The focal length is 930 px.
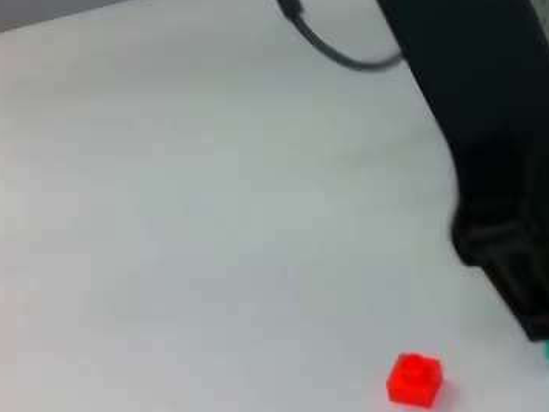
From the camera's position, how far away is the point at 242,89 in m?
0.56

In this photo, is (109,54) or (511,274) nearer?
(511,274)

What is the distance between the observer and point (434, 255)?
396mm

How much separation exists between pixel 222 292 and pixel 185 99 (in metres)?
0.19

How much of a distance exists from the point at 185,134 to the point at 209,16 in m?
0.17

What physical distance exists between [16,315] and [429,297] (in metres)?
0.18

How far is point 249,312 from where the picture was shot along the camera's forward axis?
392 millimetres

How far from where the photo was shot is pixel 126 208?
0.48 meters

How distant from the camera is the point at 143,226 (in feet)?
1.52

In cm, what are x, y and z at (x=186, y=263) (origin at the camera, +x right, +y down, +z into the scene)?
(-4.0, 2.6, 43.0)

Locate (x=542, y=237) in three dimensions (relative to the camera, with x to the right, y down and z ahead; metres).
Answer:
(0.079, 0.009, 0.273)

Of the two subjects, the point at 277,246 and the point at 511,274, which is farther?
the point at 277,246

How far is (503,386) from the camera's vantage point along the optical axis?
0.33m

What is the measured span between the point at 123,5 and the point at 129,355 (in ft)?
1.32

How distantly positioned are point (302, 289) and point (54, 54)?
1.136ft

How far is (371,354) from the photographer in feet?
1.17

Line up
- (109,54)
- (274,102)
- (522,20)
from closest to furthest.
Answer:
(522,20) → (274,102) → (109,54)

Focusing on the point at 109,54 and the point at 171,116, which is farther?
the point at 109,54

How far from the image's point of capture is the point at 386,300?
1.244ft

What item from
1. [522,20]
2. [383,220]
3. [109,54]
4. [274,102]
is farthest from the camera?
[109,54]

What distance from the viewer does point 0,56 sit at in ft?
2.24

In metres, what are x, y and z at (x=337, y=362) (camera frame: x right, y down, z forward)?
(0.024, 0.060, 0.356)

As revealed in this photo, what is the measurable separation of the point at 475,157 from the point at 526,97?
24 mm
